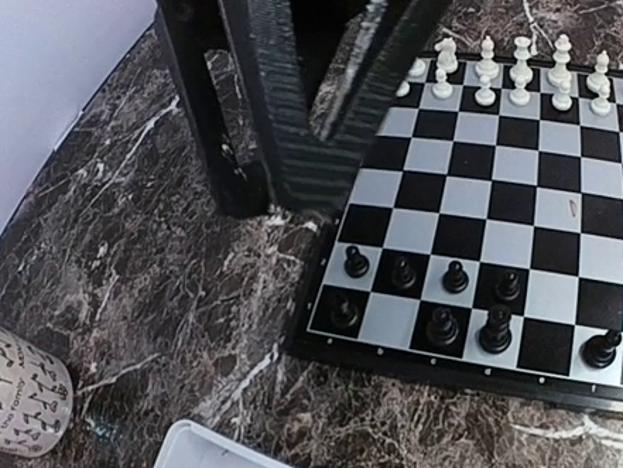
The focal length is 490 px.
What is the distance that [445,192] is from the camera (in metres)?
0.319

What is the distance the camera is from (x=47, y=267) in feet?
1.363

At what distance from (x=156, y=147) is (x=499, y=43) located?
0.344 metres

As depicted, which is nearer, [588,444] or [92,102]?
[588,444]

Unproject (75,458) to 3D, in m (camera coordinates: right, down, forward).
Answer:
(-0.178, 0.164, 0.306)

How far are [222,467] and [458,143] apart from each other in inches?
10.77

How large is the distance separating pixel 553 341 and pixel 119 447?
0.966 feet

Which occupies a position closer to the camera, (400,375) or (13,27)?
(400,375)

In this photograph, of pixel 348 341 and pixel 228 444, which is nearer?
pixel 228 444

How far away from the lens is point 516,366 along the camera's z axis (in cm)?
24.7

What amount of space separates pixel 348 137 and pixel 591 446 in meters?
0.235

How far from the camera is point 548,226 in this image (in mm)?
285

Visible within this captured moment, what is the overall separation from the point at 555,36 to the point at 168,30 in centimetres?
39.7

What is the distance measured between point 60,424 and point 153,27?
0.520m

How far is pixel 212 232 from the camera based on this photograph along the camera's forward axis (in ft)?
1.243

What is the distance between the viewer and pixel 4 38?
1.484 ft

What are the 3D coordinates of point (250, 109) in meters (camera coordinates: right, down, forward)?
(-0.013, -0.027, 0.104)

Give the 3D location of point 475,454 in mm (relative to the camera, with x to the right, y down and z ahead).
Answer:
(92, 123, 243)

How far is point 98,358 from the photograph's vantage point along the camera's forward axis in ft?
1.136

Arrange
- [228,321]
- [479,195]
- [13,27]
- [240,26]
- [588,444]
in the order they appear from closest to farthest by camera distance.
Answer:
1. [240,26]
2. [588,444]
3. [479,195]
4. [228,321]
5. [13,27]

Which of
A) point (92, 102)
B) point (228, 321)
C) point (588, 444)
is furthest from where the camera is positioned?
point (92, 102)

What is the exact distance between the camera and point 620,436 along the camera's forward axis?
0.221 meters

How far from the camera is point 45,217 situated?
456 mm
